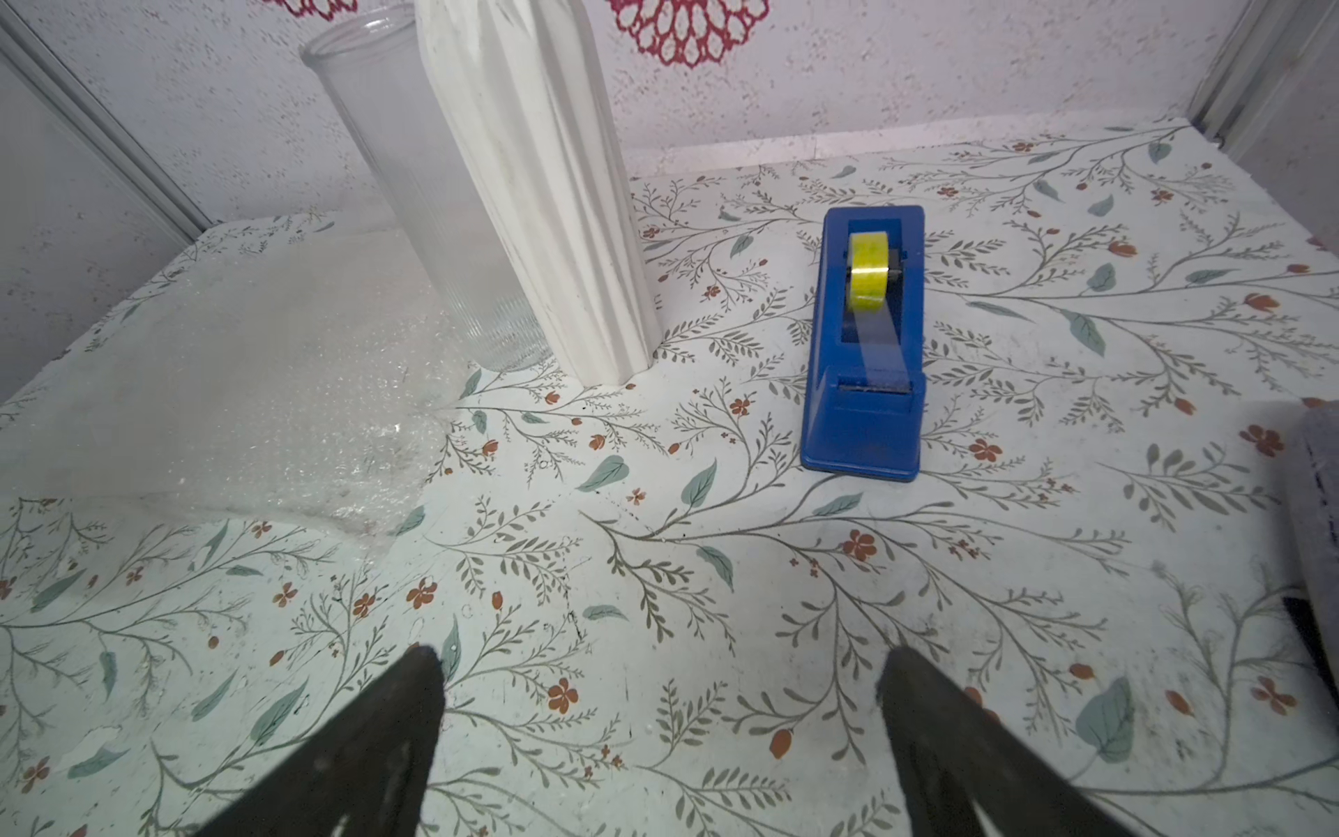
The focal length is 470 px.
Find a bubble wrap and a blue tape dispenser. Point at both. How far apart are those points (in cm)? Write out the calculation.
Bubble wrap: pixel (258, 399), depth ≈ 40.4 cm
Blue tape dispenser: pixel (867, 379), depth ≈ 22.0 cm
Offset across the image ≈ 44.7 cm
Depth offset = 40.4 − 22.0 = 18.4 cm
Straight-line distance = √(offset across the image² + depth offset²) = √(44.7² + 18.4²) = 48.3 cm
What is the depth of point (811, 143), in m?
0.497
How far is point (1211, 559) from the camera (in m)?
0.210
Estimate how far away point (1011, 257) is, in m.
0.342
